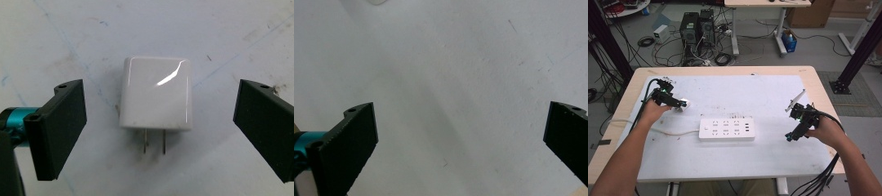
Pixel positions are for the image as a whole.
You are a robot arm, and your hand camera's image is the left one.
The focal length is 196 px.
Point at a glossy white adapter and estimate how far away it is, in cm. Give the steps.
Position in the image: (156, 91)
Opposite edges: (120, 105), (191, 105)
Size in pixels = 191 - 120 = 71 px
Real size ≈ 4.6 cm
Distance from the camera = focal length × real size / size in pixels = 196 × 4.6 / 71 = 12.7 cm
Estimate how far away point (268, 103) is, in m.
0.081
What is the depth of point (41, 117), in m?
0.068
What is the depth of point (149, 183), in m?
0.137
